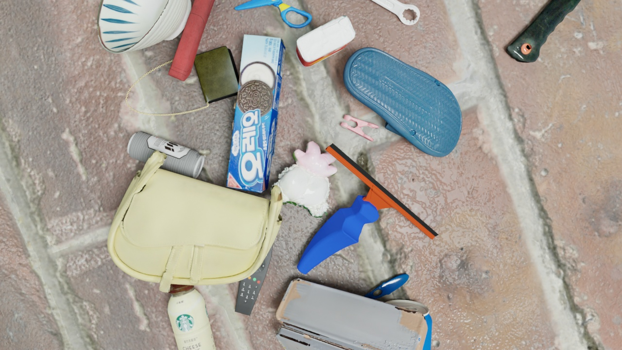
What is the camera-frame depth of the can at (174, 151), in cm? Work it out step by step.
Edge pixels: (128, 142), (203, 166)
Real size across the view ≈ 11.9 cm
Size in the image = √((203 - 128)² + (166 - 142)²) = 79 px
Focal length ≈ 450 px
Depth = focal length · real size / size in the image = 450 · 11.9 / 79 = 67.8 cm
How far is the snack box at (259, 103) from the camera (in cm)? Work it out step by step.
Edge pixels: (265, 35), (248, 190)
Real size across the view ≈ 23.2 cm
Size in the image = √((265 - 248)² + (190 - 35)²) = 156 px
Depth = focal length · real size / size in the image = 450 · 23.2 / 156 = 66.9 cm
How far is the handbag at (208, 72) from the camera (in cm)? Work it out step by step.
Edge pixels: (125, 101), (237, 71)
Real size across the view ≈ 17.8 cm
Size in the image = √((237 - 125)² + (101 - 71)²) = 116 px
Depth = focal length · real size / size in the image = 450 · 17.8 / 116 = 69.1 cm
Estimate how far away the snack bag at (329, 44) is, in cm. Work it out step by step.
Edge pixels: (297, 55), (353, 27)
Real size across the view ≈ 8.8 cm
Size in the image = √((353 - 297)² + (55 - 27)²) = 63 px
Depth = focal length · real size / size in the image = 450 · 8.8 / 63 = 62.9 cm
